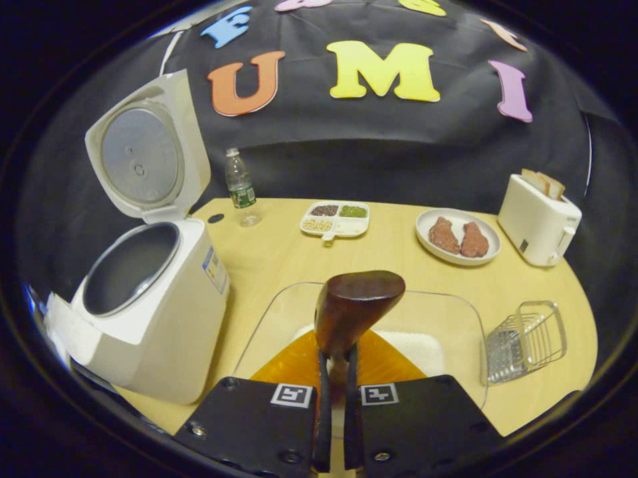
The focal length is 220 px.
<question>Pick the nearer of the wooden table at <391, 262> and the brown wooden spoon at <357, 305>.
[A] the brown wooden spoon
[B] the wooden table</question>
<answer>[A]</answer>
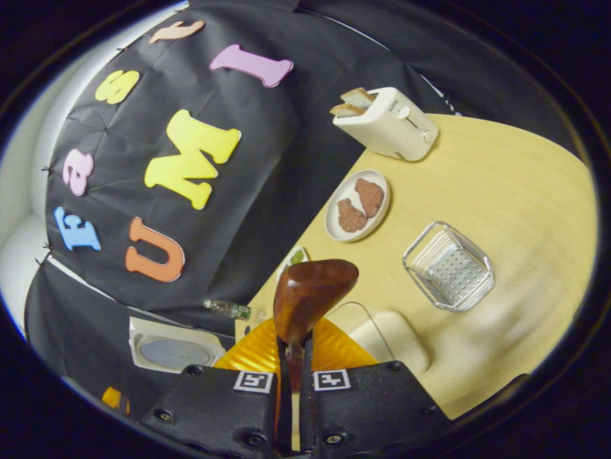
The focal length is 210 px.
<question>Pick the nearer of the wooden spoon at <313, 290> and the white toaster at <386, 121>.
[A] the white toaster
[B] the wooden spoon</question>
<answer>[B]</answer>
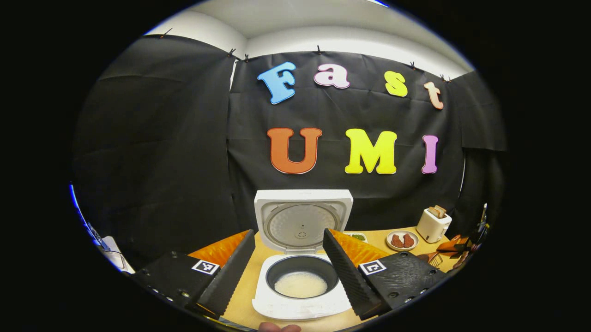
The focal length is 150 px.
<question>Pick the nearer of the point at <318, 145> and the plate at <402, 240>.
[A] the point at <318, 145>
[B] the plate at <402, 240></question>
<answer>[B]</answer>
